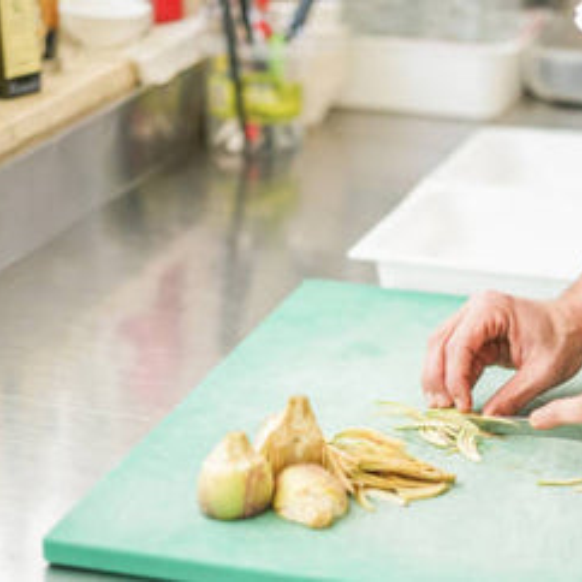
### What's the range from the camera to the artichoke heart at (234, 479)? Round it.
~1.4 m

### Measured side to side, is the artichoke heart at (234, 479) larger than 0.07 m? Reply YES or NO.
NO

